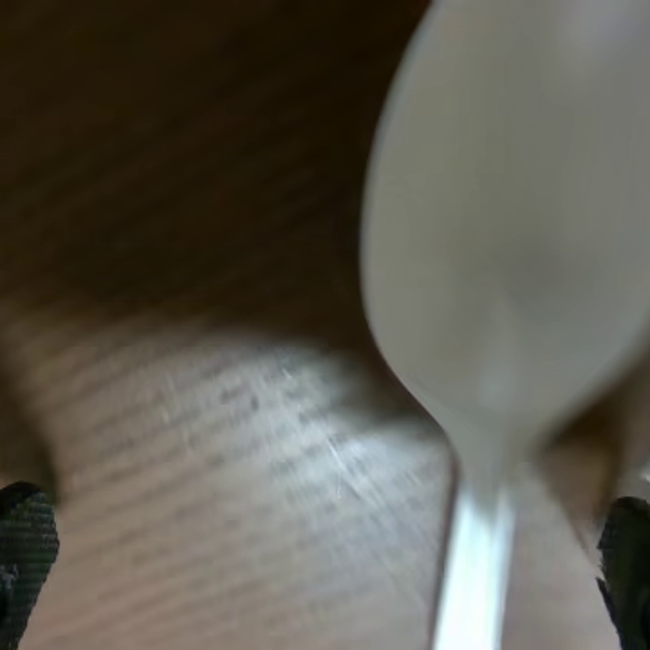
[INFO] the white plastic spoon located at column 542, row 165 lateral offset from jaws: 0.03 metres to the right
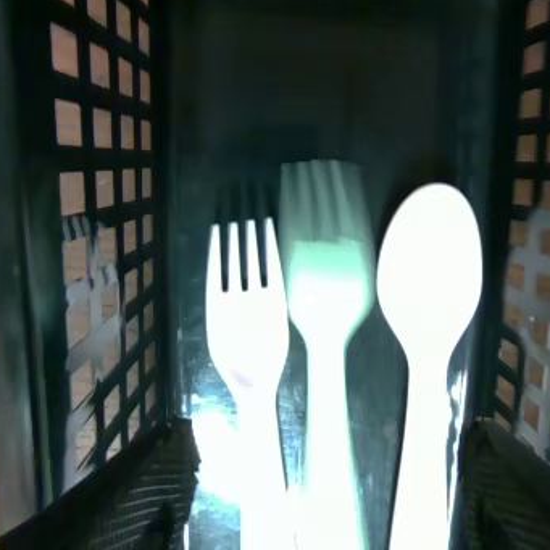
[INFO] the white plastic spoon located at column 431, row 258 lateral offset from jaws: 0.03 metres to the right
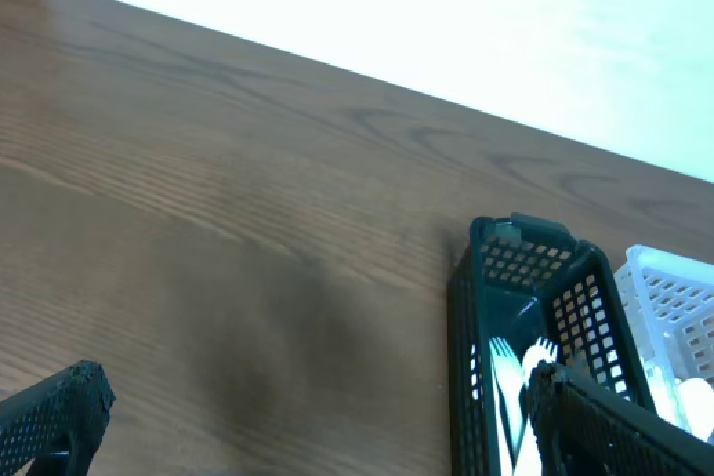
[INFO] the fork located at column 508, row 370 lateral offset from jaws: 0.17 metres to the right
